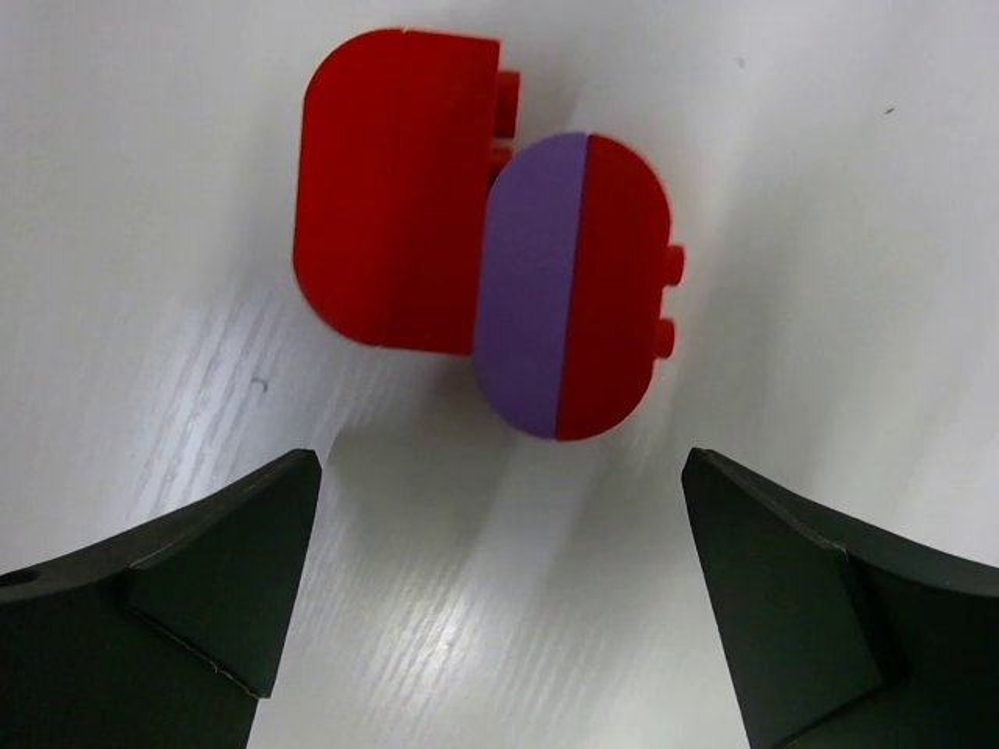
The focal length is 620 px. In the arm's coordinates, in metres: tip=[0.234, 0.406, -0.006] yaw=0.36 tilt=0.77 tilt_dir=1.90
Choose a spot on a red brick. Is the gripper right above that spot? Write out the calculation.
Red brick: at (398, 188)
Spot straight below the gripper: (498, 461)
Offset right in the picture: about -0.021 m
Offset up in the picture: about 0.063 m
Picture right, in the arm's axes = (cos(yaw), sin(yaw)) = (cos(0.36), sin(0.36)) = (0.936, 0.352)
Picture up, in the arm's axes = (-sin(yaw), cos(yaw)) = (-0.352, 0.936)
Move = offset right * picture right + offset up * picture up = -0.021 * (0.936, 0.352) + 0.063 * (-0.352, 0.936) = (-0.042, 0.052) m
Goal = tip + move = (0.234, 0.406) + (-0.042, 0.052) = (0.192, 0.458) m
Length of the move = sqrt((-0.042)^2 + 0.052^2) = 0.067 m
Lined up (within 0.02 m)? 0.067 >= 0.02, so no
